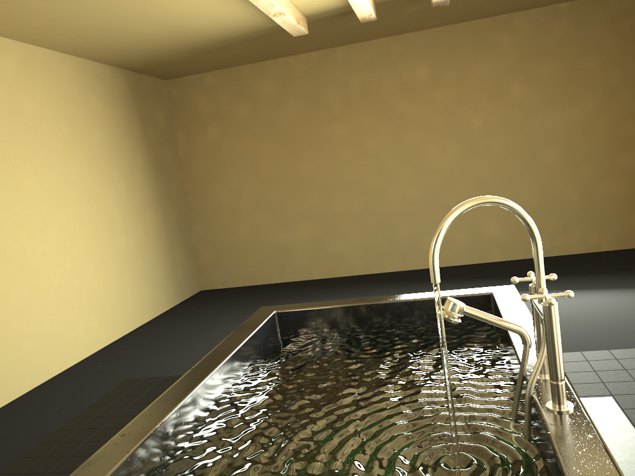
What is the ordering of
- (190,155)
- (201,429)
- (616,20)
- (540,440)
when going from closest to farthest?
1. (540,440)
2. (201,429)
3. (616,20)
4. (190,155)

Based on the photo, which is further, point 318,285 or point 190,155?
point 190,155

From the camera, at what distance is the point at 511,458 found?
1.20 m

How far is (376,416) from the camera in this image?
4.85 ft

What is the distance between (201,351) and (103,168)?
83.0 inches

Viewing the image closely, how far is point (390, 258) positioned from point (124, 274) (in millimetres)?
2958

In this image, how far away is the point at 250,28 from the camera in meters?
4.99

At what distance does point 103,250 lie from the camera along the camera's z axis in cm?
516

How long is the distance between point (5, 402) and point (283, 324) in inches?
106

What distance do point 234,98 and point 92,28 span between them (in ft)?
7.92

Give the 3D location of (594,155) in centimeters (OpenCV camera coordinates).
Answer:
(295, -79, 586)

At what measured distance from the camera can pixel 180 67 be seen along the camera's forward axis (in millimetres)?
6155

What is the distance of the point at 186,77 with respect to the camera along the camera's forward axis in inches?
264

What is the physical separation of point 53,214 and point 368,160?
134 inches

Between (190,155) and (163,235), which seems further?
(190,155)

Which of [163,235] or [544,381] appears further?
[163,235]

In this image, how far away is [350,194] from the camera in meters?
6.47

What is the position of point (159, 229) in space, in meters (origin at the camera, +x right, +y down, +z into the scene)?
(-1.78, 0.00, 6.19)

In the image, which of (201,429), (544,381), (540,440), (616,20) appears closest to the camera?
(540,440)

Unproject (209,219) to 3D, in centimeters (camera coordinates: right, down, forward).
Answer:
(-136, -13, 689)

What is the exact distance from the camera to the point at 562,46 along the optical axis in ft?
19.0

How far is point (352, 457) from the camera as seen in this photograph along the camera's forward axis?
128 cm

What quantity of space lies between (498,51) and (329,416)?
17.6ft
